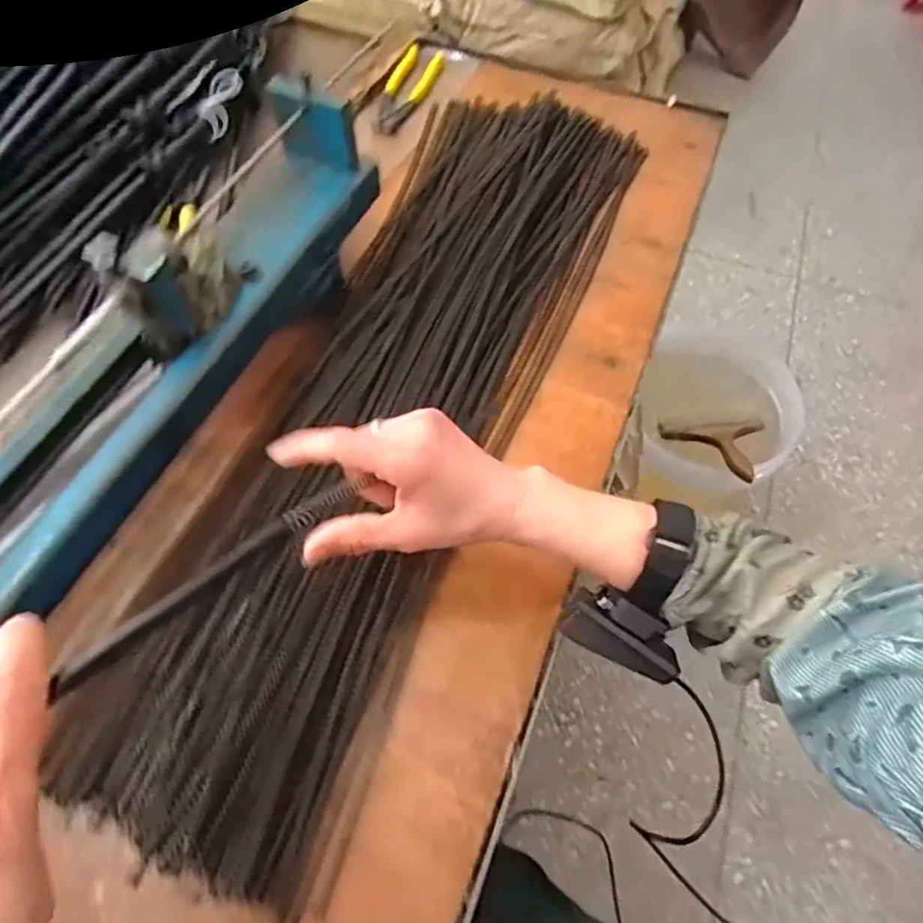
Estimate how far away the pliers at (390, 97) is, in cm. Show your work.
Opposite edges: (437, 51), (382, 135)
Actual size across the line of sight ~ 12.2 cm
Apparent size = sqrt((437 - 382)**2 + (135 - 51)**2) = 100 px
Focal length ~ 590 px
Depth = focal length * actual size / apparent size = 590 * 12.2 / 100 = 72.0 cm
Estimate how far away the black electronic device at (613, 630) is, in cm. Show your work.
Opposite edges: (566, 606), (680, 669)
Actual size across the line of sight ~ 8.0 cm
Apparent size = sqrt((680 - 566)**2 + (669 - 606)**2) = 130 px
Depth = focal length * actual size / apparent size = 590 * 8.0 / 130 = 36.3 cm
